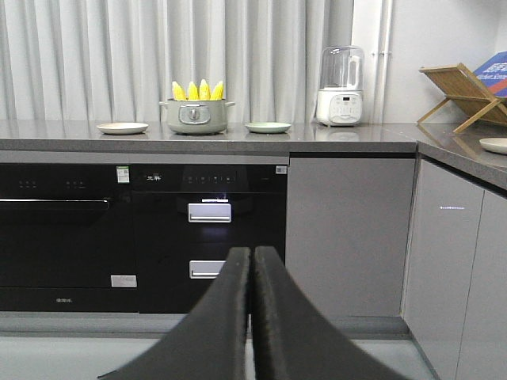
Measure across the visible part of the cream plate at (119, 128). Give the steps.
Actual span ≈ 18.4 cm
Endpoints: (97, 128), (146, 128)
Span in the image = 146 - 97 = 49 px
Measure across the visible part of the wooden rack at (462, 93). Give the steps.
Actual span ≈ 25.5 cm
Endpoints: (462, 64), (462, 131)
Span in the image = 131 - 64 = 67 px
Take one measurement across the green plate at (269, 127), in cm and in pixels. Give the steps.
Actual span ≈ 18.1 cm
Endpoints: (246, 127), (290, 127)
Span in the image = 290 - 246 = 44 px
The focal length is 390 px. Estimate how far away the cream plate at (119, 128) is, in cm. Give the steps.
Distance from the camera = focal length · actual span / span in the image = 390 · 18.4 / 49 = 146.4 cm
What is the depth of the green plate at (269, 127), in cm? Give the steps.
Distance from the camera = focal length · actual span / span in the image = 390 · 18.1 / 44 = 160.4 cm
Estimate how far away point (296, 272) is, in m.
1.562
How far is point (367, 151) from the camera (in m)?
1.431
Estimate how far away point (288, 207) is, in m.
1.494
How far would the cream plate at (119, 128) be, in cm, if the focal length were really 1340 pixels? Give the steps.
Distance from the camera = focal length · actual span / span in the image = 1340 · 18.4 / 49 = 503.2 cm
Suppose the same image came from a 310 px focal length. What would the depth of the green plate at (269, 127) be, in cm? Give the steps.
Distance from the camera = focal length · actual span / span in the image = 310 · 18.1 / 44 = 127.5 cm
